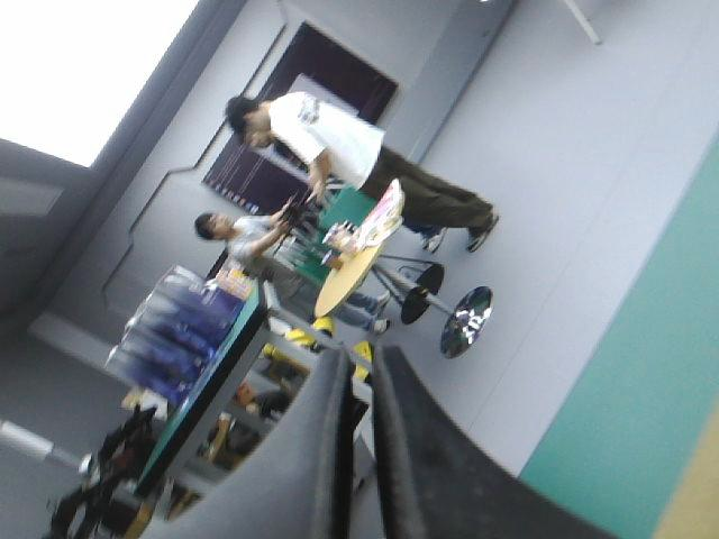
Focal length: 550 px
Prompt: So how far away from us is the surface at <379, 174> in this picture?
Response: About 289.6 centimetres.

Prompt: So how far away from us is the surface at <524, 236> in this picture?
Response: About 272.4 centimetres.

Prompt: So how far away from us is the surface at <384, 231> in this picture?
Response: About 255.8 centimetres.

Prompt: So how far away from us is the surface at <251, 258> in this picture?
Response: About 347.3 centimetres.

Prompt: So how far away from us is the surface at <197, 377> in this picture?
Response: About 233.5 centimetres.

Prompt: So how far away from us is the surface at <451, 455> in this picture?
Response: About 7.6 centimetres.

